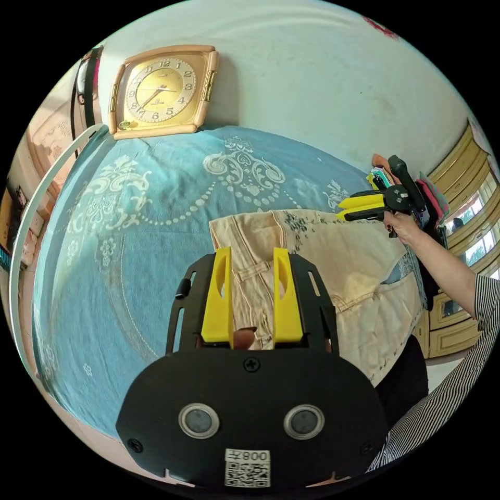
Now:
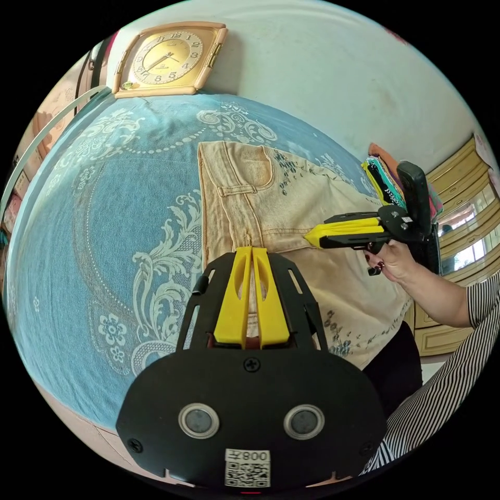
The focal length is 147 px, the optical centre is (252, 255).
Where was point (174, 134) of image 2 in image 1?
[186, 194]
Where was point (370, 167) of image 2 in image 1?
[375, 180]
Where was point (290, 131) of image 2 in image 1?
[296, 163]
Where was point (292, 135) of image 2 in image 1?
[299, 168]
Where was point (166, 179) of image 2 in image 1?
[191, 256]
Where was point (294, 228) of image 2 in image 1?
hidden
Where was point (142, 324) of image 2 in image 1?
hidden
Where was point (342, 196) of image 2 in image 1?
[350, 232]
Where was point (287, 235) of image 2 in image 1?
hidden
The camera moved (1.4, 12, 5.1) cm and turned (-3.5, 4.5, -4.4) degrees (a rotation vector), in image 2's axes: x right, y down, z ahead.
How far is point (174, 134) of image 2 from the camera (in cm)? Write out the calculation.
Match in image 1: (186, 194)
Lens distortion: too large to triangulate
Depth by eye ~ 27.1 cm
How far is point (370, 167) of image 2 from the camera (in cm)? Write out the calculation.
Match in image 1: (375, 180)
Lens distortion: too large to triangulate
Depth by eye ~ 79.5 cm
